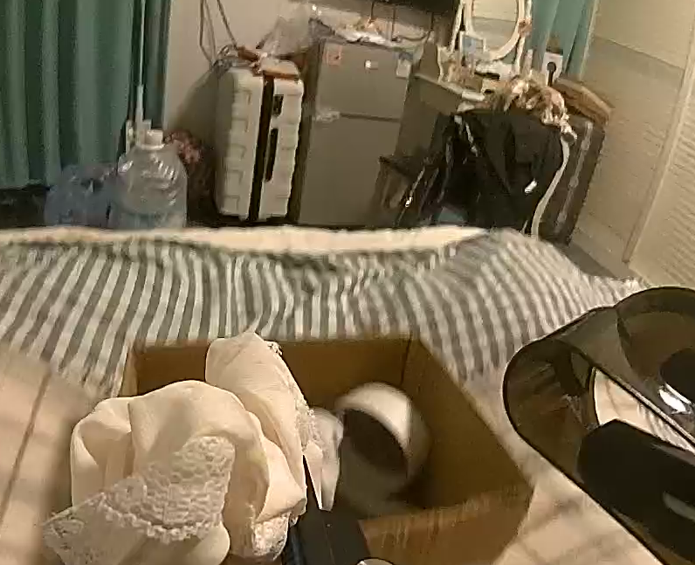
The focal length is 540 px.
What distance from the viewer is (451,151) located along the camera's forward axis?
5.121 ft

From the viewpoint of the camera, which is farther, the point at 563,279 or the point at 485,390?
the point at 563,279

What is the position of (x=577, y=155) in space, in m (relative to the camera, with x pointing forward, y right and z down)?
(2.586, 1.226, -0.672)

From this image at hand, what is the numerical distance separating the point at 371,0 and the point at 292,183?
3.123 ft

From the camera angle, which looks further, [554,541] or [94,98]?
[94,98]

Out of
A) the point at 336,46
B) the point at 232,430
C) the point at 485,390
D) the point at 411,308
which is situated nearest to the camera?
the point at 232,430

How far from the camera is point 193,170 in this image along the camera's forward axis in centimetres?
204.1

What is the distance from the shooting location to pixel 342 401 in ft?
1.259

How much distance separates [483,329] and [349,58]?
1719 millimetres

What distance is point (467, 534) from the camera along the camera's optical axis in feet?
0.803

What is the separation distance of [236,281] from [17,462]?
33.6 centimetres

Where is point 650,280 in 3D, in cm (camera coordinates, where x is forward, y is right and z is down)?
(249.4, 159.8, -4.8)

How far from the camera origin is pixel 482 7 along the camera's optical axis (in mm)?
2369

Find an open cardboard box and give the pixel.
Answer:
[462, 507]

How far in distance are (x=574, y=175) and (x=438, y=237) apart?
2065 millimetres

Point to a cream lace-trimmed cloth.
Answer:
(183, 488)

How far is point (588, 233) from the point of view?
2809 millimetres

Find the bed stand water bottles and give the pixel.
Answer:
(147, 183)

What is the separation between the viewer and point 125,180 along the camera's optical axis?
5.313 feet

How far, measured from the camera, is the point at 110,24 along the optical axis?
192.8 cm
